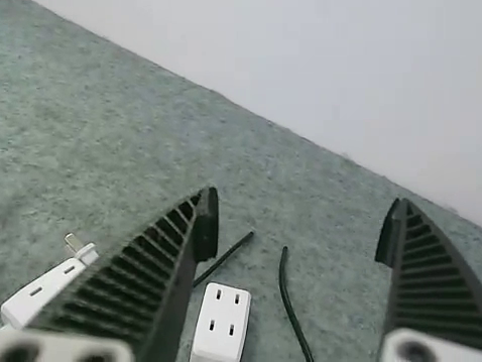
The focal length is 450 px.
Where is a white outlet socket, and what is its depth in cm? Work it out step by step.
Location: (220, 323)
Edges: (198, 321), (246, 329)
Span in pixels = √((246 - 198)² + (329 - 321)²) = 49 px
Real span ≈ 2.9 cm
Depth = focal length · real span / span in pixels = 450 · 2.9 / 49 = 26.6 cm
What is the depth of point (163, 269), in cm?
9.7
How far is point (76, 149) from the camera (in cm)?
41.8
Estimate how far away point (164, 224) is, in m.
0.11
